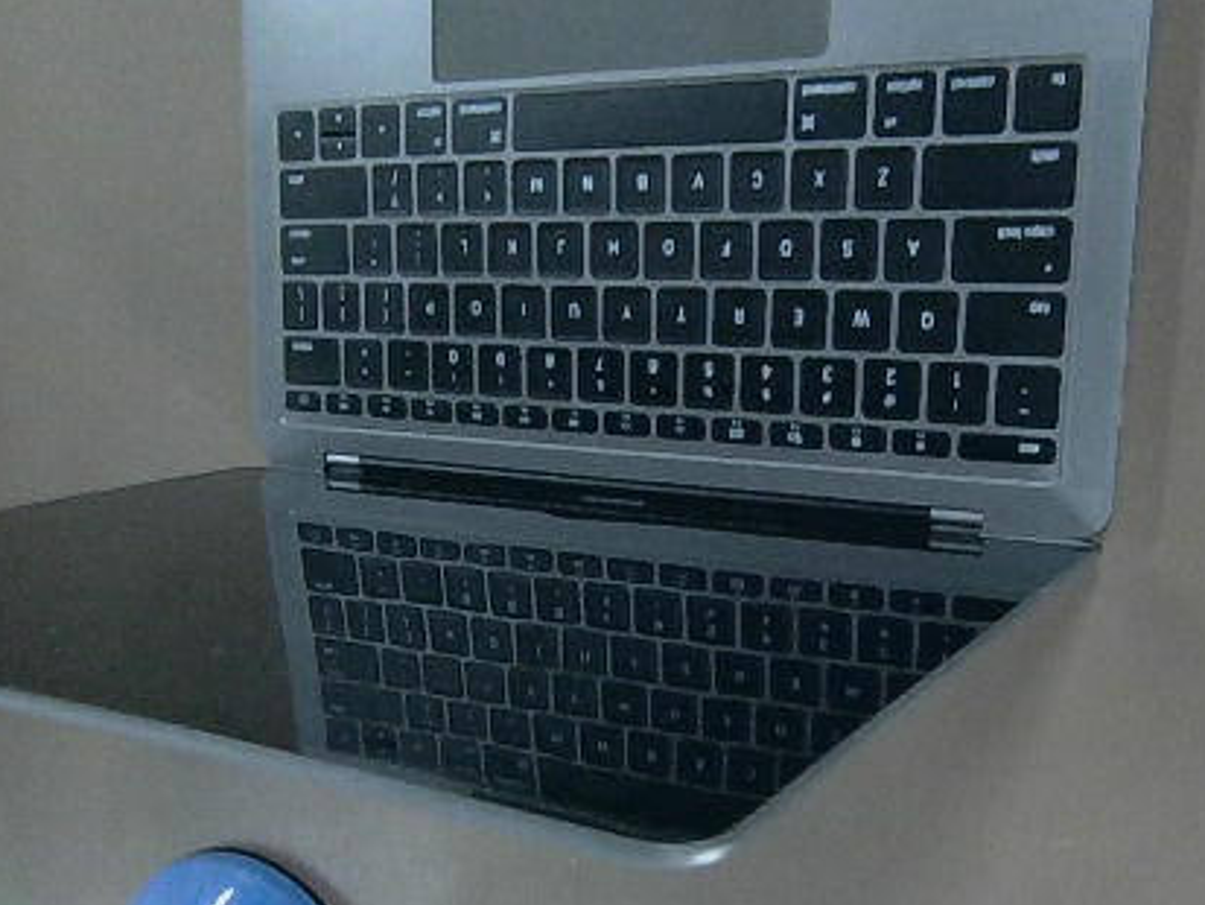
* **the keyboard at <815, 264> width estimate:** 103 millimetres
